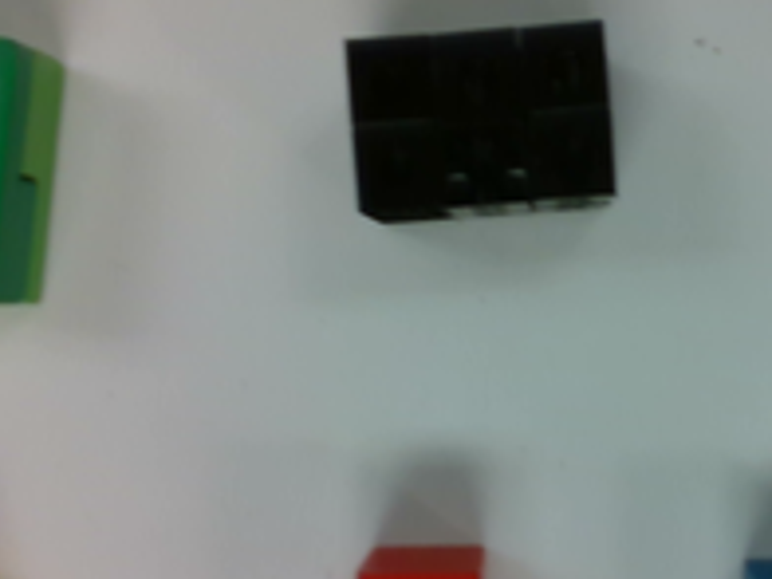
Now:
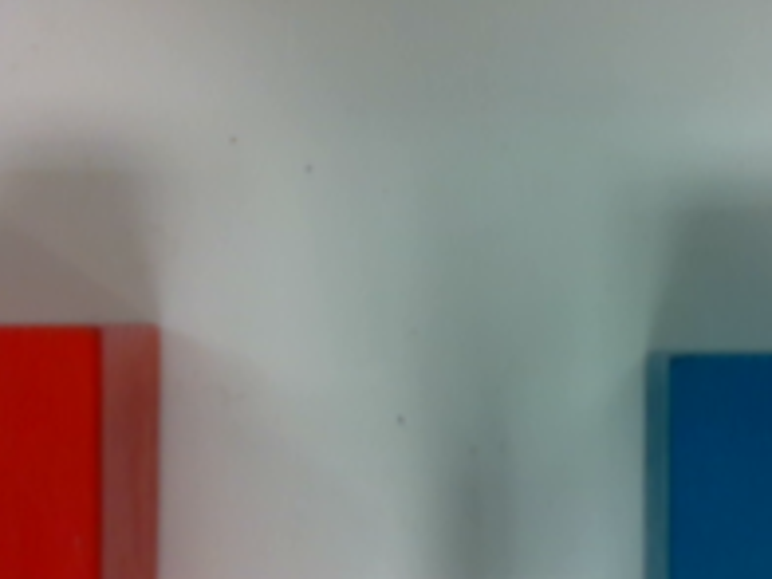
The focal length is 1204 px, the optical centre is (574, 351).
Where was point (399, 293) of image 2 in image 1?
[609, 528]
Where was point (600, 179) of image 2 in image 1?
[718, 465]
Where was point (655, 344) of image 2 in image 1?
[748, 555]
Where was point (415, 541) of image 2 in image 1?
out of view
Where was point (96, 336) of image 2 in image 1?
[477, 575]
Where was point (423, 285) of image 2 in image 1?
[622, 524]
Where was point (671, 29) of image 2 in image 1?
[757, 383]
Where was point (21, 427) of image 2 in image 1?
out of view
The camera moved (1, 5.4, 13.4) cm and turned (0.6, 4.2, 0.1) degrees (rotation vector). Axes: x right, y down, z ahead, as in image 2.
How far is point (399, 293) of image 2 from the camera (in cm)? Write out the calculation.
Match in image 1: (609, 528)
Lens distortion: small
Corrected for the turn = (609, 528) rotated by (-0.6, -4.2, -0.1) degrees = (521, 541)
Shift in y = 541 - 293 = 248 px
Pixels from centre = 541 - 351 = 190 px
Depth = (focal length * move down - pixels from centre * move ahead) / shift = (1204 * 5.4 - 190 * 13.4) / 248 = (6501.6 - 2546) / 248 = 3955.6 / 248 = 15.9 cm
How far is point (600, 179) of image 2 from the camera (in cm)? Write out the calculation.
Match in image 1: (718, 465)
Lens distortion: small
Corrected for the turn = (718, 465) rotated by (-0.6, -4.2, -0.1) degrees = (629, 477)
Shift in y = 477 - 179 = 298 px
Pixels from centre = 477 - 351 = 126 px
Depth = (focal length * move down - pixels from centre * move ahead) / shift = (1204 * 5.4 - 126 * 13.4) / 298 = (6501.6 - 1688.4) / 298 = 4813.2 / 298 = 16.2 cm
